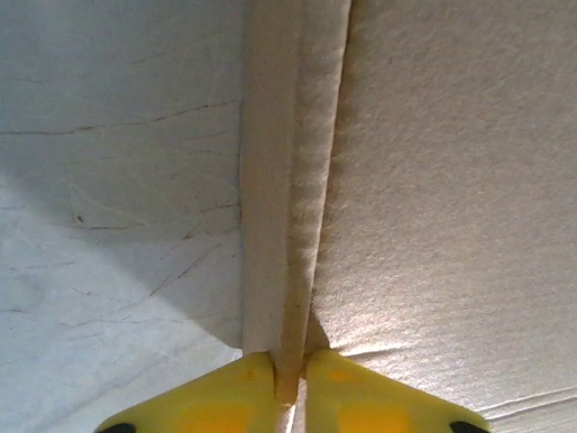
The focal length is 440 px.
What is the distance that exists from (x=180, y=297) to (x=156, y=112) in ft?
0.172

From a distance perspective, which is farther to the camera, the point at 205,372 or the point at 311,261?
the point at 205,372

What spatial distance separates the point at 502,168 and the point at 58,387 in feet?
0.383

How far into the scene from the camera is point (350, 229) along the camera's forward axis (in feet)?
0.253

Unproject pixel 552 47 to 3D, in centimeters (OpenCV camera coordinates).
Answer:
(4.0, -2.6, 6.6)

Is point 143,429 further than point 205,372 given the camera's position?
No

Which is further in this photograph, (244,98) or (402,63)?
(244,98)

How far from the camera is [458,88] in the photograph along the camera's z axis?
0.216ft

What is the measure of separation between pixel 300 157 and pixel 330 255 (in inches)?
0.86

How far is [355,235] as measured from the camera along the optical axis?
7.8 cm

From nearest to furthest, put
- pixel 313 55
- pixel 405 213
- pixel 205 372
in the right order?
1. pixel 313 55
2. pixel 405 213
3. pixel 205 372

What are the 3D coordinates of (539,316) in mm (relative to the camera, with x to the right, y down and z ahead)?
(66, 26, 115)

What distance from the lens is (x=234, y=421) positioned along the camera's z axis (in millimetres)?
70

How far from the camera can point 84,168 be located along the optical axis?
0.083m

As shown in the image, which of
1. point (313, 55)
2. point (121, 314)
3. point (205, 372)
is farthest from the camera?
point (205, 372)

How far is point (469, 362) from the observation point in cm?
12.1

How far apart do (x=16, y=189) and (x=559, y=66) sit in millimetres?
94

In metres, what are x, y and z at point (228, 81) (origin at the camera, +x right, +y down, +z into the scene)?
(-0.012, -0.027, 0.086)

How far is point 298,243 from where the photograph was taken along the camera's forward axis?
0.243 feet

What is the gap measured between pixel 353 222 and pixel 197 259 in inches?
1.94

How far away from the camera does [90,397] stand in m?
0.122

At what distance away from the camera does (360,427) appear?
0.236 feet
